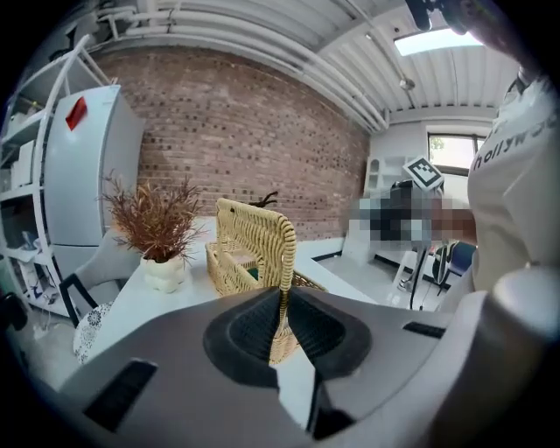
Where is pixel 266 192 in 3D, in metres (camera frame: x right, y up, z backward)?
(-0.167, 0.320, -1.417)

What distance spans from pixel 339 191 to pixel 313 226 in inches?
30.05

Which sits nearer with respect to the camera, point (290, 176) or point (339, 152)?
point (290, 176)

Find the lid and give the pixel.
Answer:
(253, 241)

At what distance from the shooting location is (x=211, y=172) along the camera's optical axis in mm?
1086

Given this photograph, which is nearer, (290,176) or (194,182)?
(194,182)

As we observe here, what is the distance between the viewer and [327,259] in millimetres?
2190

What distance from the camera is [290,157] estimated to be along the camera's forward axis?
145.4 cm

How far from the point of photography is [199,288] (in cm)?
27.9

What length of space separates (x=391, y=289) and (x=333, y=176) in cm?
185.2

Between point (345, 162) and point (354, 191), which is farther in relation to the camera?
point (354, 191)

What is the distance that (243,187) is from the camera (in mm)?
1277

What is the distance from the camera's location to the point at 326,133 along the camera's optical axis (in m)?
1.64

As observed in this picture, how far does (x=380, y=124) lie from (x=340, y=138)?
1005 mm

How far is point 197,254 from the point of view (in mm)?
428

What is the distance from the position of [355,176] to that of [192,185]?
251.9cm

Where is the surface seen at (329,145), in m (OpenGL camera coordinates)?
(0.695, 1.120, -1.718)

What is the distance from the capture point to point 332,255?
2.31m
